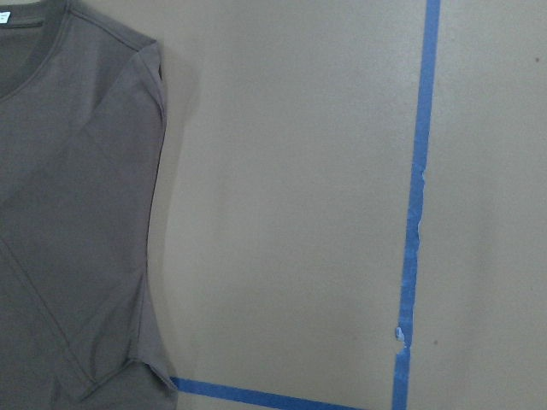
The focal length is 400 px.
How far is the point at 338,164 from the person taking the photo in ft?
0.987

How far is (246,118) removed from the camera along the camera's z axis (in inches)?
12.47

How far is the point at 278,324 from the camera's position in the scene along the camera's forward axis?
293mm

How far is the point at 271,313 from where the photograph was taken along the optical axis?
295mm

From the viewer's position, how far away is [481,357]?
270mm

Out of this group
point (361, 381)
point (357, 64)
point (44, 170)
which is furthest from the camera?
point (44, 170)

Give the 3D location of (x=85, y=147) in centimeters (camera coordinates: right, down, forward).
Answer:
(-16.0, -4.8, 33.3)

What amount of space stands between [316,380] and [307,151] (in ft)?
0.555

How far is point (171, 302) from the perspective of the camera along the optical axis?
0.308 metres

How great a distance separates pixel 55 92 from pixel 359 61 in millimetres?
261

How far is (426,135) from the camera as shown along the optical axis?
293 mm

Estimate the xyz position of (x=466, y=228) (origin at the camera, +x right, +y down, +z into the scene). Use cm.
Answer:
(13.6, 1.8, 28.1)

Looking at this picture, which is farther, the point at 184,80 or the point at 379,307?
the point at 184,80

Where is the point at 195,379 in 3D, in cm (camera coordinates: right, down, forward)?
(-6.0, 13.2, 29.7)

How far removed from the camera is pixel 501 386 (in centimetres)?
26.6

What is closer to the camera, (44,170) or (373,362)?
(373,362)

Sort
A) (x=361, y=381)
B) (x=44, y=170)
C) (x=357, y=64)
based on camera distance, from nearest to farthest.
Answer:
1. (x=361, y=381)
2. (x=357, y=64)
3. (x=44, y=170)

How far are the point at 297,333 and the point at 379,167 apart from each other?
0.137 metres

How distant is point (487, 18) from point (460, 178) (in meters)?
0.125

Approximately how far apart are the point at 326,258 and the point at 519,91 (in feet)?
0.610

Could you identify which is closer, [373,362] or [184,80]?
[373,362]

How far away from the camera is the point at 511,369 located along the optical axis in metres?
0.266

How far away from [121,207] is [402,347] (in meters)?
0.239
